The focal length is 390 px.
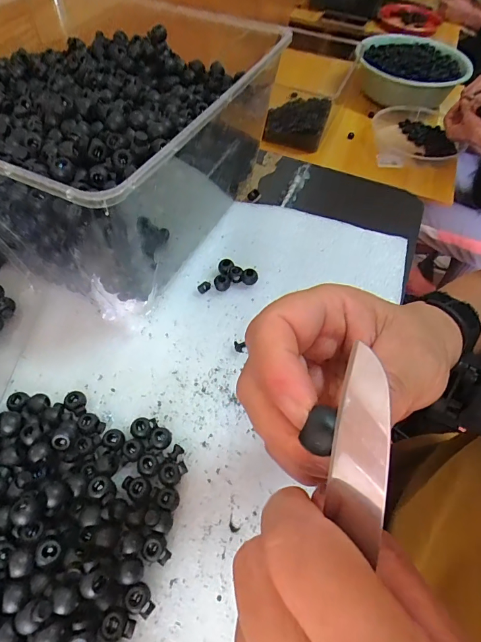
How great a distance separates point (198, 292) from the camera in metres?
0.366

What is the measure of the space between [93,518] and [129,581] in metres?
0.041

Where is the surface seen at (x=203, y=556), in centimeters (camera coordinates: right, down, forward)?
(-2.4, 15.1, 24.8)

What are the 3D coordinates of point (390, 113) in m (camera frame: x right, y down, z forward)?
(0.387, -0.535, 1.000)

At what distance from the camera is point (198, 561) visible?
0.247 metres

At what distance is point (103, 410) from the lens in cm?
29.9

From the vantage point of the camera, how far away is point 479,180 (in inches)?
35.18

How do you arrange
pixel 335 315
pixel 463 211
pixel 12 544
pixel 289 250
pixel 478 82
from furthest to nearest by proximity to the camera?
pixel 463 211 → pixel 478 82 → pixel 289 250 → pixel 12 544 → pixel 335 315

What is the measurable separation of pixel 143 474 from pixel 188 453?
0.034 meters

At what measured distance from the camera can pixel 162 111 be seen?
1.068ft

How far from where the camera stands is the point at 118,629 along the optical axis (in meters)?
0.220

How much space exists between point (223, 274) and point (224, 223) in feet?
0.260

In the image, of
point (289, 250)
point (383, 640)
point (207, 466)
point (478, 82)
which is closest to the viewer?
point (383, 640)

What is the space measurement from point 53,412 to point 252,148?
0.371 metres

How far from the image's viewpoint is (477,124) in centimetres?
80.6

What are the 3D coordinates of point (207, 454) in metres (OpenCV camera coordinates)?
(-0.024, 0.098, 0.283)

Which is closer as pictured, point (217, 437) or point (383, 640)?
point (383, 640)

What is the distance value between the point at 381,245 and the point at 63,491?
35.4 cm

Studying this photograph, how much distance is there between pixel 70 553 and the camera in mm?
227

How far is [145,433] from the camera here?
11.05 inches

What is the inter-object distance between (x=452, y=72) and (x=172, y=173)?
37.79 inches

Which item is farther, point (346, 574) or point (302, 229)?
point (302, 229)
